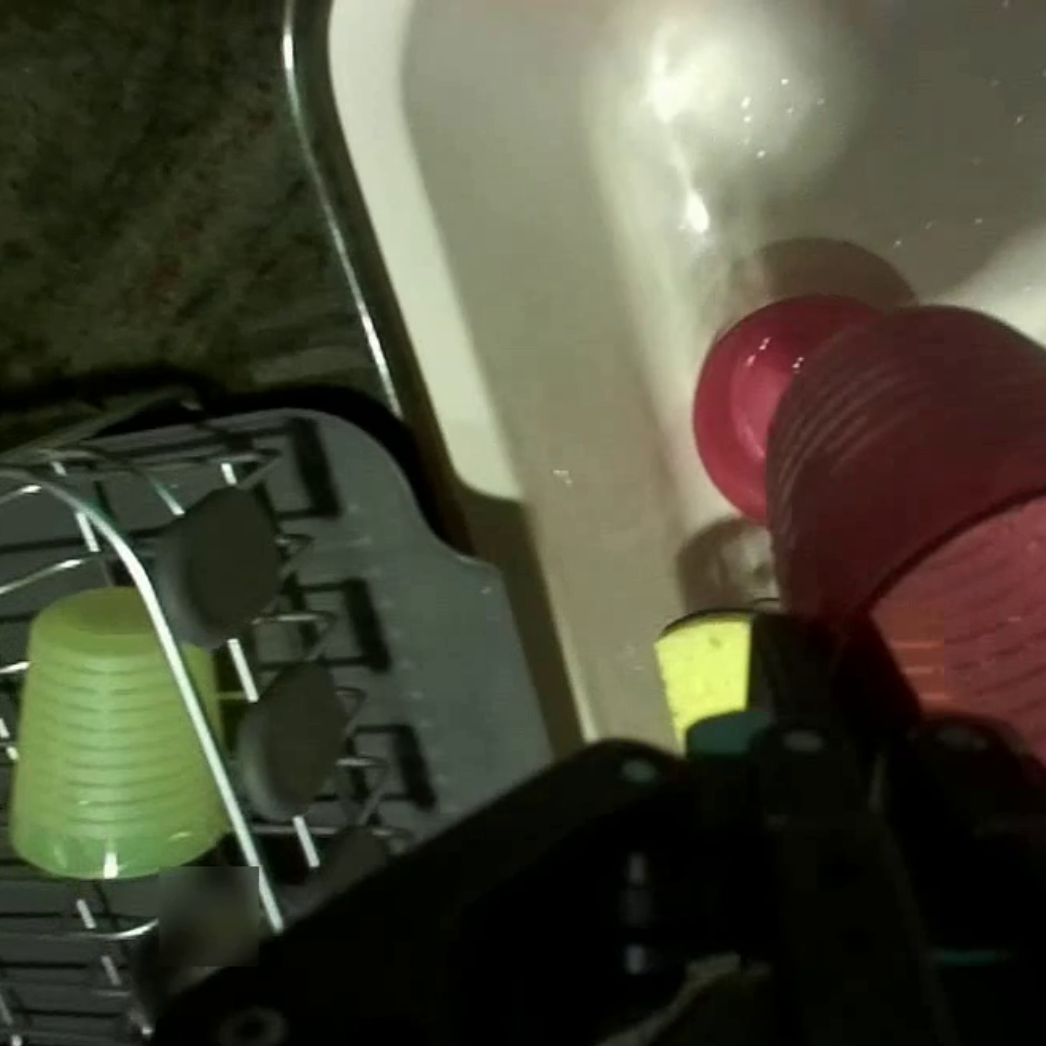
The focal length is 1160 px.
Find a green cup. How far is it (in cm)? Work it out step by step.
Position in the image: (118, 816)
Edge pixels: (40, 612), (136, 876)
Size in the image = √((136 - 40)² + (876 - 612)²) = 281 px
Real size ≈ 9.8 cm
Depth = focal length · real size / size in the image = 1160 · 9.8 / 281 = 40.5 cm
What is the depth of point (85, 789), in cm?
39.9
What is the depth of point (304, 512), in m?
0.432
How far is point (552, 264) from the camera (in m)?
0.515
